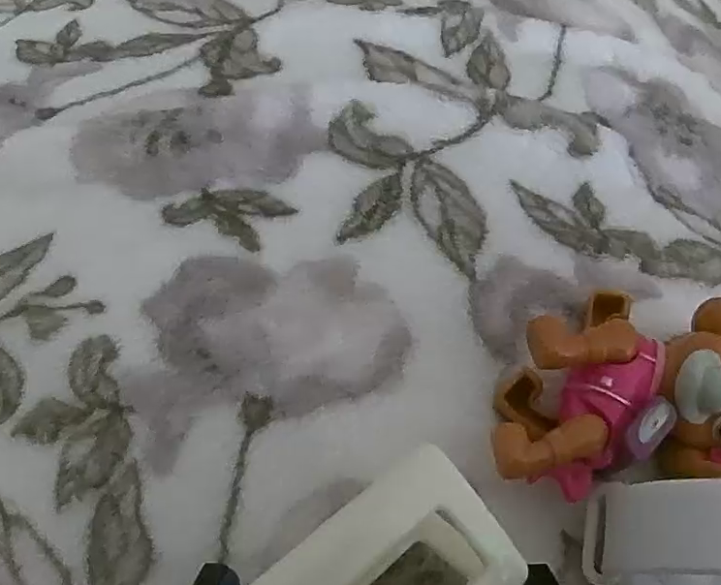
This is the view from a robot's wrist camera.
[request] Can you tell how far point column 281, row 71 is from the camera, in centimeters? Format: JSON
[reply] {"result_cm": 19.7}
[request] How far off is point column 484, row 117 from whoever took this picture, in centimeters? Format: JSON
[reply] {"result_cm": 19.0}
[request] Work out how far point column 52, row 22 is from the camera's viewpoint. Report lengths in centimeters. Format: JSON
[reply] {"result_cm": 21.2}
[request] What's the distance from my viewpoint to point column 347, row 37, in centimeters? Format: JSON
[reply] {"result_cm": 20.6}
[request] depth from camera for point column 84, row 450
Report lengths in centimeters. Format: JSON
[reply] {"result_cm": 13.1}
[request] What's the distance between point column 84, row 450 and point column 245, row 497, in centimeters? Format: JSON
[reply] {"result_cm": 4.3}
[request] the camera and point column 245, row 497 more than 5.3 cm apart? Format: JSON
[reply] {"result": true}
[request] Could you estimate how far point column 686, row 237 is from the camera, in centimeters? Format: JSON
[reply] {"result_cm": 17.5}
